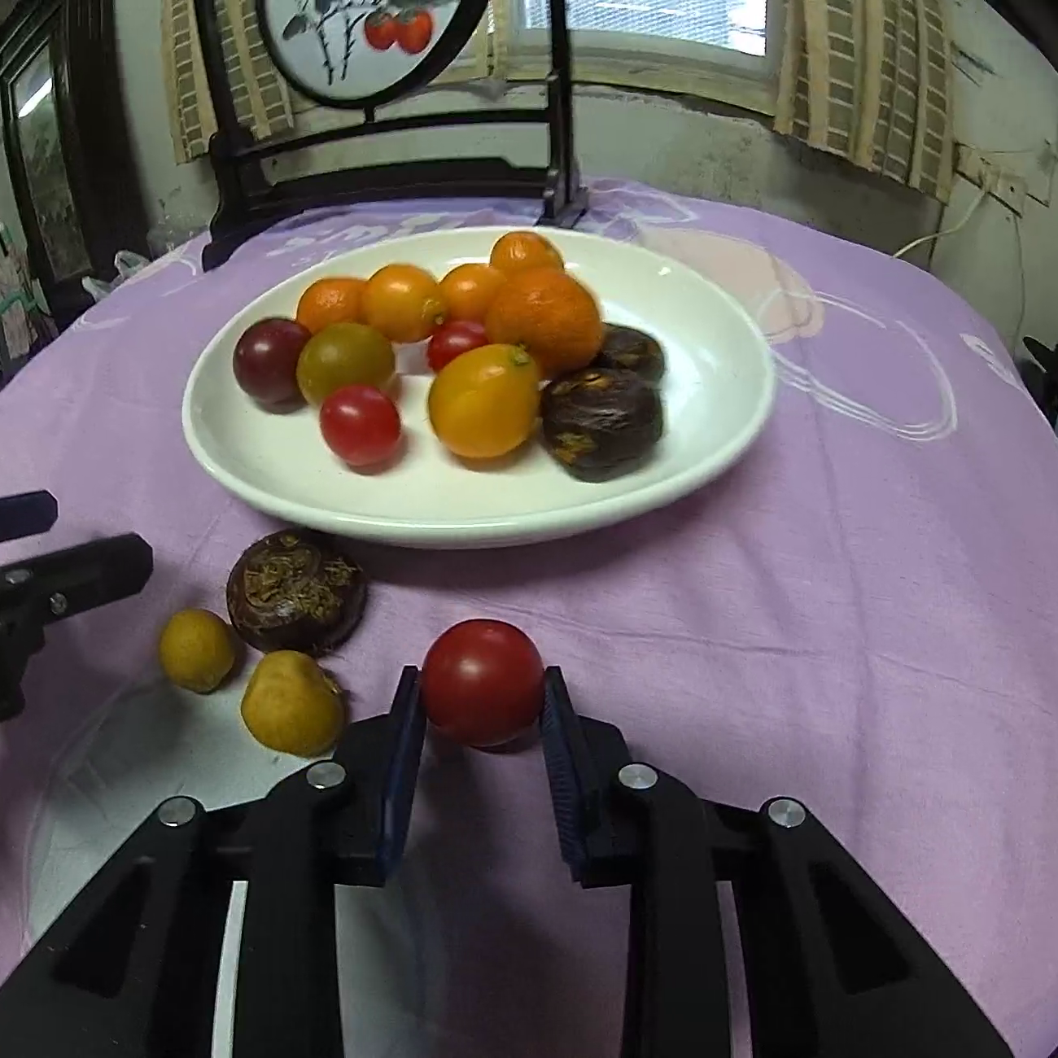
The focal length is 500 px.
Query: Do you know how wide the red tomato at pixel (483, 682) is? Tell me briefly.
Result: 0.027 m or so.
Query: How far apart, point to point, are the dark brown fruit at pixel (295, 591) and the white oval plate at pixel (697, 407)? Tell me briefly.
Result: Straight line: 0.164 m.
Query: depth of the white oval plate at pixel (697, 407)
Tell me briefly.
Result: Maybe 0.184 m.
